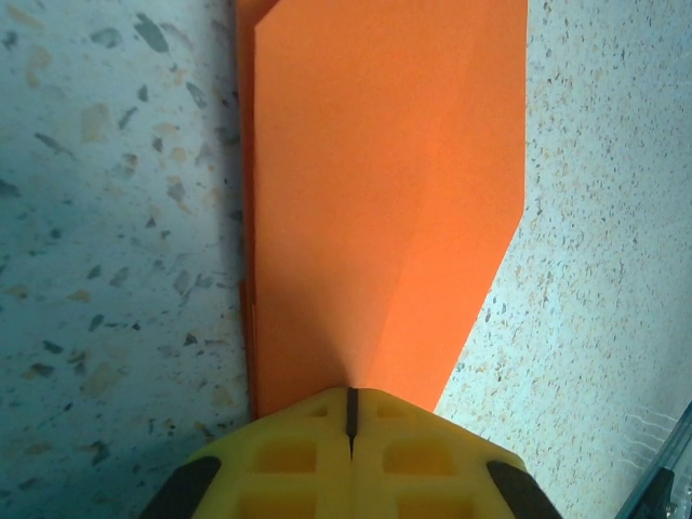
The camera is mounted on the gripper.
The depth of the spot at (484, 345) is 0.135 m.
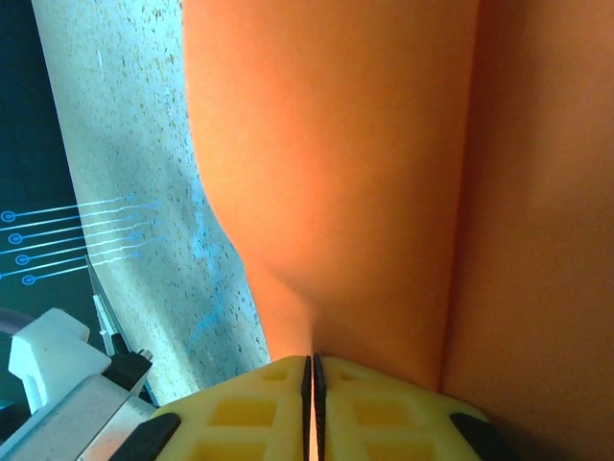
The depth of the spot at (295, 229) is 0.082 m.
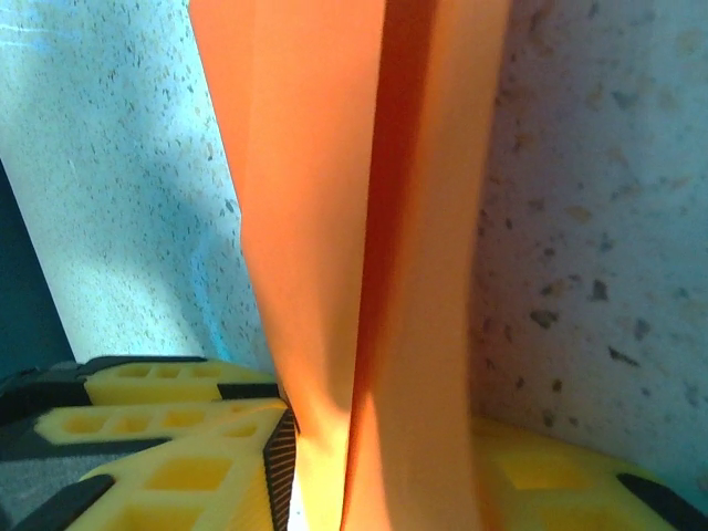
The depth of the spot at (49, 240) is 0.422 m.
